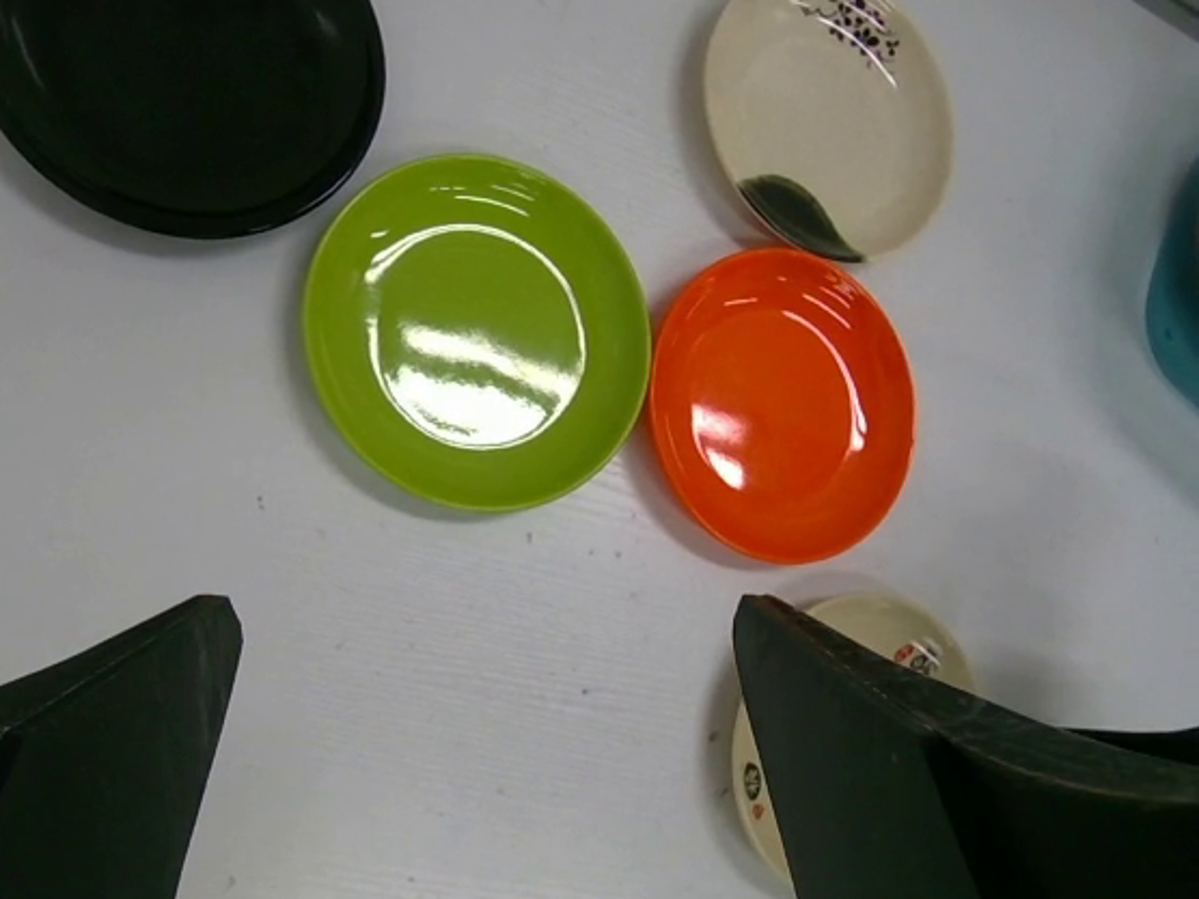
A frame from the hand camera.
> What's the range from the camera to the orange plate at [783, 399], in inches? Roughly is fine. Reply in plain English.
The orange plate at [783, 399] sits 16 in from the camera.
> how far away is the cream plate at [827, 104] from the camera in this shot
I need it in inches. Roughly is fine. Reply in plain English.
The camera is separated from the cream plate at [827, 104] by 17 in.
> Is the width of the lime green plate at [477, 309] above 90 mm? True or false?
true
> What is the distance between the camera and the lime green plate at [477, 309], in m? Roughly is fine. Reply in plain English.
From the viewpoint of this photo, the lime green plate at [477, 309] is 0.36 m away.
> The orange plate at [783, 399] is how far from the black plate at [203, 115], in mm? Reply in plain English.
Between the black plate at [203, 115] and the orange plate at [783, 399], the distance is 285 mm.
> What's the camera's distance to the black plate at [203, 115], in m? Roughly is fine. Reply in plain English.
Measured from the camera, the black plate at [203, 115] is 0.32 m away.
